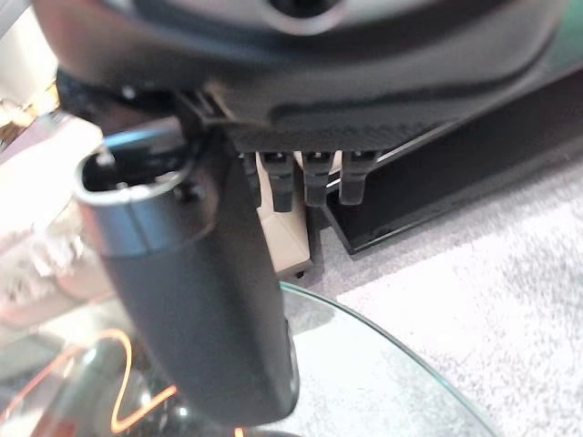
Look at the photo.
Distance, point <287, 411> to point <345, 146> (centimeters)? My estimate is 8.2 cm.
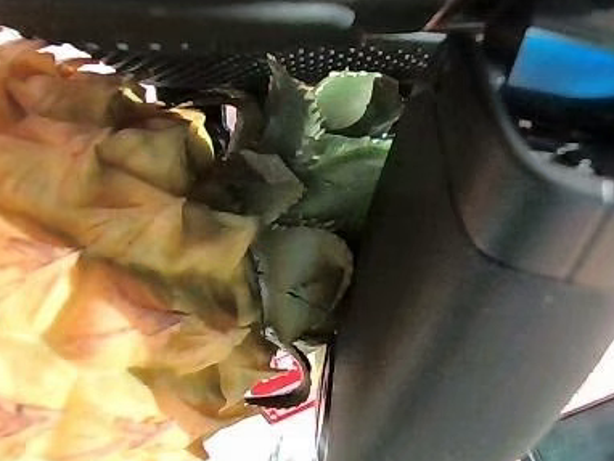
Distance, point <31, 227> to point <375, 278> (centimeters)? My estimate is 5.0 cm.
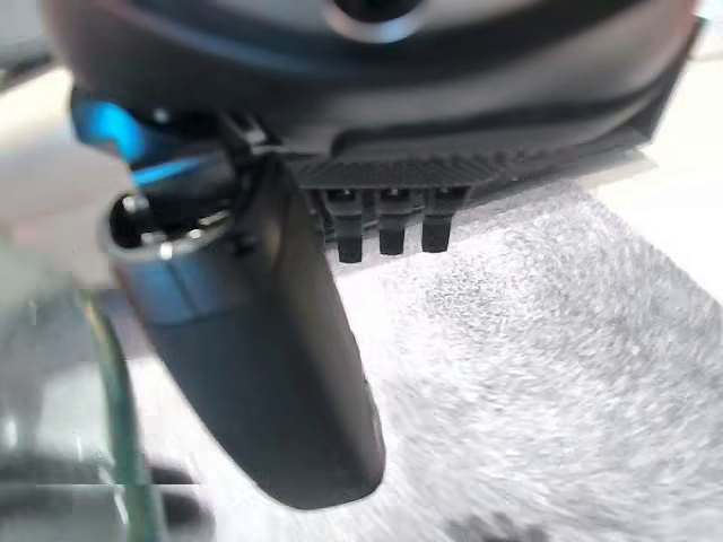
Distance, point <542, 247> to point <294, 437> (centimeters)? My estimate is 51.2 cm.
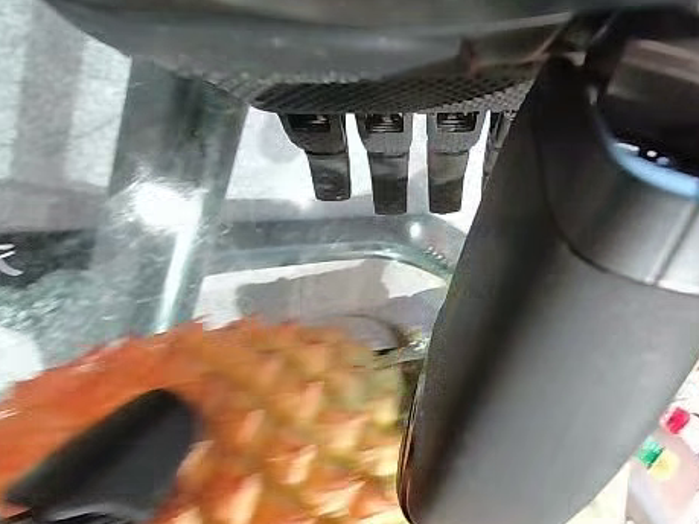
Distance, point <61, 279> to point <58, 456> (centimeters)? My estimate is 20.0 cm.
